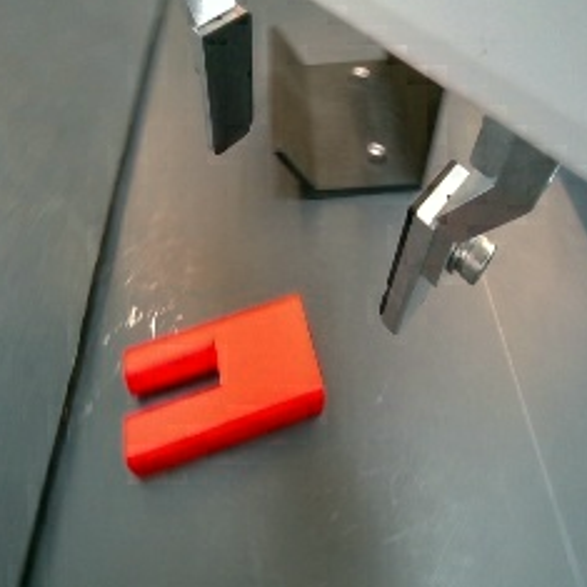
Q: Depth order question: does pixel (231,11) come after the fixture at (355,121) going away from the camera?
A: No
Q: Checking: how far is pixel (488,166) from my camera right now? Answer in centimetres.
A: 9.5 cm
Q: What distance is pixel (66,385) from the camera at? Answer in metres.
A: 0.210 m
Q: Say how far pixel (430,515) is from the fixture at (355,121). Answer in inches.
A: 8.6 in
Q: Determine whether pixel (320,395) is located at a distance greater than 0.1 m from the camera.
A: Yes
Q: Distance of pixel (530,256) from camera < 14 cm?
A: No
